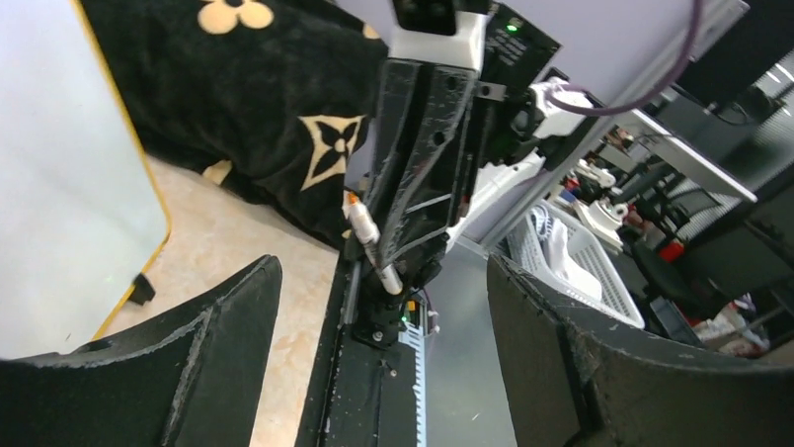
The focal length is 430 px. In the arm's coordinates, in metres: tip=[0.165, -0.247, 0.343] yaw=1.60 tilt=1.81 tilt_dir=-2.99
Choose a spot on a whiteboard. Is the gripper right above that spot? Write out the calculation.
Whiteboard: pixel (62, 222)
Going straight down, the gripper lands: below the picture
Error right in the picture ≈ -0.181 m
Error up in the picture ≈ 0.162 m
Picture right, in the arm's axes = (cos(yaw), sin(yaw)) = (cos(1.60), sin(1.60)) = (-0.029, 1.000)
Picture up, in the arm's axes = (-sin(yaw), cos(yaw)) = (-1.000, -0.029)
Move = error right · picture right + error up · picture up = -0.181 · (-0.029, 1.000) + 0.162 · (-1.000, -0.029) = (-0.157, -0.186) m
Goal = tip + move = (0.165, -0.247) + (-0.157, -0.186) = (0.008, -0.433) m
Length of the move = √((-0.157)² + (-0.186)²) = 0.243 m
Lined up (within 0.02 m)? 0.243 ≥ 0.02, so no
